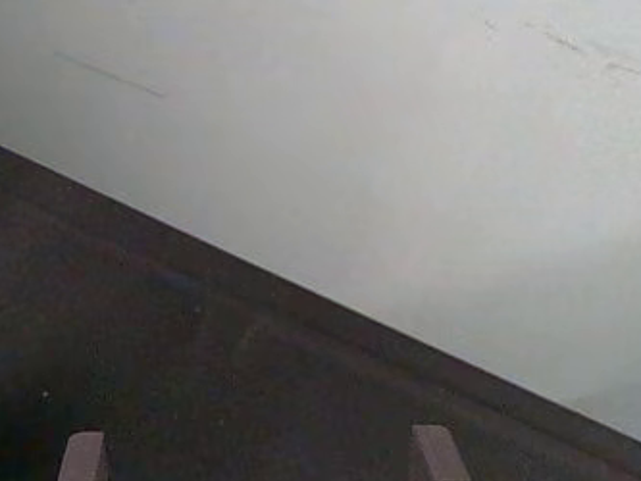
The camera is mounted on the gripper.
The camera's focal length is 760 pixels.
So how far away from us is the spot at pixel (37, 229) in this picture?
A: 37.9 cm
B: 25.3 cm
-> A
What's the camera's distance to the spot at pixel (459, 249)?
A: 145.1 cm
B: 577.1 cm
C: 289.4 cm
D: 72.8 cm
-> D
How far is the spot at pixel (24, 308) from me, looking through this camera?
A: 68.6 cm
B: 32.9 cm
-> B
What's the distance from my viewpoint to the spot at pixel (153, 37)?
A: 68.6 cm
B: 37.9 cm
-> A
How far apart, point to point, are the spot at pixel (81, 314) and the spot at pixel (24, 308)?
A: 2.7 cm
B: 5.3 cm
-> A
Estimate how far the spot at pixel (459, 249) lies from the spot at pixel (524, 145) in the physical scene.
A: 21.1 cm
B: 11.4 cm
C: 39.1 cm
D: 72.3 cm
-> B
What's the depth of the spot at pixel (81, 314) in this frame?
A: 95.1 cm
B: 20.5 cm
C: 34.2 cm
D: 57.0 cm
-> C
